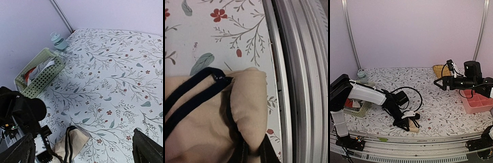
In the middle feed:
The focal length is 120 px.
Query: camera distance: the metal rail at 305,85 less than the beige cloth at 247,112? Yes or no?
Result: no
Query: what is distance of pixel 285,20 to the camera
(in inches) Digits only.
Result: 6
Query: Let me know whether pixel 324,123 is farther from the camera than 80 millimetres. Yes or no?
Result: yes
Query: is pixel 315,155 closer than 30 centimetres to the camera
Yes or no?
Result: yes
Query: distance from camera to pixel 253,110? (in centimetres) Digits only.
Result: 7
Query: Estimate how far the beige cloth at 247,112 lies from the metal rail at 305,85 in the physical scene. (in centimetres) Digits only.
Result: 10
